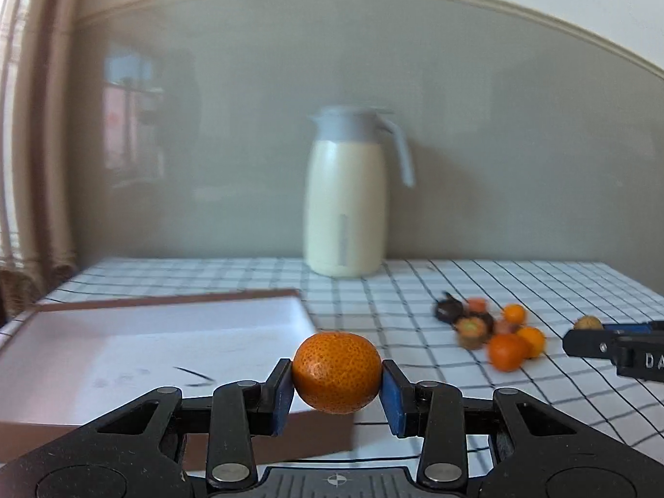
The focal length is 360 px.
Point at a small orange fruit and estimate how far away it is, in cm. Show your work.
Position in the image: (336, 366)
Endpoints: (337, 331), (337, 413)
Span in pixels = 413 − 331 = 82 px
Real span ≈ 3.3 cm
Distance = focal length × real span ÷ span in pixels = 360 × 3.3 ÷ 82 = 14.5 cm
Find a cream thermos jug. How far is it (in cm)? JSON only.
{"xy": [347, 203], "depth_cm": 55.1}
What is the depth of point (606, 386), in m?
0.304
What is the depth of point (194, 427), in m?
0.092
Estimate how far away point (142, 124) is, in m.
0.611
